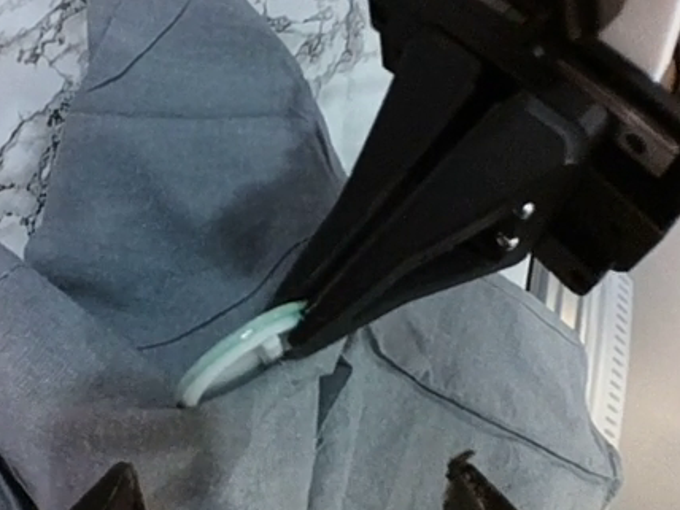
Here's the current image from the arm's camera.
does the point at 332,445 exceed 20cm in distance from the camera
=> Yes.
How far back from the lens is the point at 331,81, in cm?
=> 33.6cm, roughly.
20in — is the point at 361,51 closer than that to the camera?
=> Yes.
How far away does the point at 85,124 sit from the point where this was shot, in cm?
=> 23.2cm.
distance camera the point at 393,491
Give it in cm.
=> The point at 393,491 sits about 26.4cm away.
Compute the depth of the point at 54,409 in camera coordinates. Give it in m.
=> Approximately 0.122m.
